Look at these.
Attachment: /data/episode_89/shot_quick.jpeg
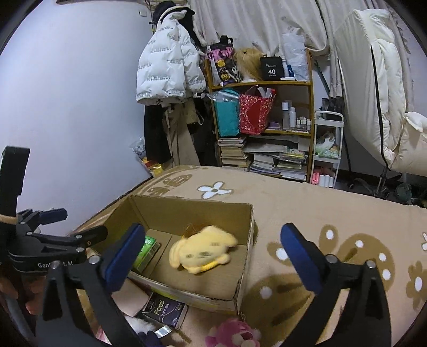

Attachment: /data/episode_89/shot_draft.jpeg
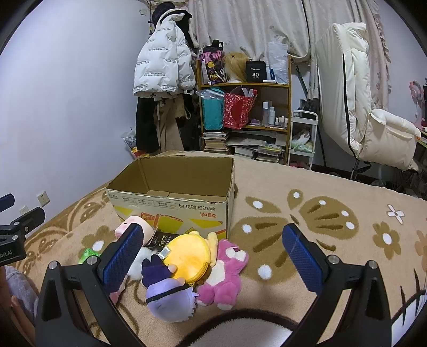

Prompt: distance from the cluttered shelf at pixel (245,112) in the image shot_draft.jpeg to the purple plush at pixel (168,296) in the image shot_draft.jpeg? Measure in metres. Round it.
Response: around 1.11 m

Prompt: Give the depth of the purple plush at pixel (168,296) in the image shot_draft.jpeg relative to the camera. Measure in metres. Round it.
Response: around 0.17 m

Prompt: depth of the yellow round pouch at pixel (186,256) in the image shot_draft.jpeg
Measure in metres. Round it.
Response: around 0.22 m

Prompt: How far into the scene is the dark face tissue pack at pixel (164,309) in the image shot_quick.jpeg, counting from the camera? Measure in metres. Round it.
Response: around 0.18 m

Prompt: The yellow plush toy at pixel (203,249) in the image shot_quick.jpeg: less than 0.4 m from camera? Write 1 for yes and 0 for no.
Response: 1

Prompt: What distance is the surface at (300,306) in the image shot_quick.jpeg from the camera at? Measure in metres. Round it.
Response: around 0.17 m

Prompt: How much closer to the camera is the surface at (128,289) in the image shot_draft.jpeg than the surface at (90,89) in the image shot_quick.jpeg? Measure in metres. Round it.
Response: 0.61 m

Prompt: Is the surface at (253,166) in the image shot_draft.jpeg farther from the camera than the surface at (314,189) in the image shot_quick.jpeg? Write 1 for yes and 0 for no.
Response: 1

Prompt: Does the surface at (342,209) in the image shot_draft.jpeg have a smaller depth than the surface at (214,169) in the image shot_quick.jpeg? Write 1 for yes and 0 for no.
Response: 1

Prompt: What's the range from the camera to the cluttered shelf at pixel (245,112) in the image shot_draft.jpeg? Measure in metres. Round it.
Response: around 1.06 m

